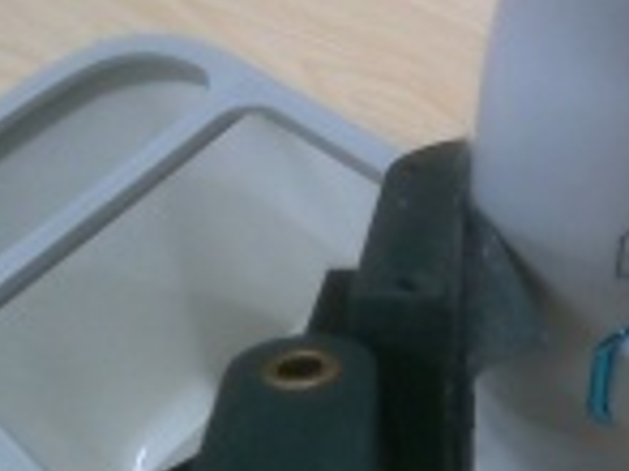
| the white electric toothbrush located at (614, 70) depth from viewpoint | 3.0 in. |
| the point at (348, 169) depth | 6.8 in. |
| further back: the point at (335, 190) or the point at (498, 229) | The point at (335, 190). |
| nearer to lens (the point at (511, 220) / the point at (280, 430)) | The point at (280, 430). |
